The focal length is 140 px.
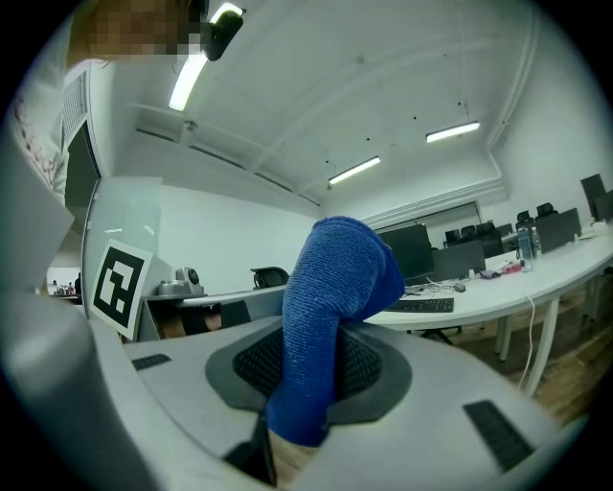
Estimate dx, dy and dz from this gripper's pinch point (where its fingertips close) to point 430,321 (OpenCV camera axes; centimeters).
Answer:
(52.6, 27.7, 36.4)

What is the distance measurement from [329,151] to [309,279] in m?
3.477

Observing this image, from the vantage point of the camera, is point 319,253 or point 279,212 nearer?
point 319,253

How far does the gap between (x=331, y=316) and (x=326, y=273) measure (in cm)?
2.7

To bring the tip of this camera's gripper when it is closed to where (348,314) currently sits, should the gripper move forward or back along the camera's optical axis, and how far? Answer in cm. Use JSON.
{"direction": "back", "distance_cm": 2.1}

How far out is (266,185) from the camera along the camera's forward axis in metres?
3.159

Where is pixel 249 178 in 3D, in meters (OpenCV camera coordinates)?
(-1.299, -1.429, 2.833)

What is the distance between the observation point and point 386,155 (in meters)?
2.943

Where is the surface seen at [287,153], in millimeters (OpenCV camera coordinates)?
(-466, -1942, 2769)

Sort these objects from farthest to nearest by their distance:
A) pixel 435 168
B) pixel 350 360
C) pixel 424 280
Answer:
pixel 435 168
pixel 424 280
pixel 350 360

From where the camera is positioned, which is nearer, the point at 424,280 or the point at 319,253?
the point at 319,253

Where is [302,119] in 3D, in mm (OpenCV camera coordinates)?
(-120, -2011, 1886)

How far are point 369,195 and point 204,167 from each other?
3.918 metres

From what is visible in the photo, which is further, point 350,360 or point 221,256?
point 221,256

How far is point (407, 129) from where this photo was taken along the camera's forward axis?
2.163 m

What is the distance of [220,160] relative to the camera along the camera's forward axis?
231.3 centimetres

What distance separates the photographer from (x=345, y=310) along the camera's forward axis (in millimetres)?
84

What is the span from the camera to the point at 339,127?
2.226 metres

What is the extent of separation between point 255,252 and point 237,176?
1604 millimetres

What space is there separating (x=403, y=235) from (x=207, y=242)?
2.369 metres

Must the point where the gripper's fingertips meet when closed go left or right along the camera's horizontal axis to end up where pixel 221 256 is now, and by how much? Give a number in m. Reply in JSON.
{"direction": "left", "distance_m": 1.327}

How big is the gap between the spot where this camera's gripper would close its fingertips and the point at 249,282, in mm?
2398

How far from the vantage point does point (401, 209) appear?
3168mm

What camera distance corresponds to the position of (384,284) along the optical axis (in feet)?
0.319

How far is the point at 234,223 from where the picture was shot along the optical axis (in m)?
2.296

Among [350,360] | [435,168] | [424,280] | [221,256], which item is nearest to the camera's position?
[350,360]

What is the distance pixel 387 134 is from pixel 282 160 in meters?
2.338
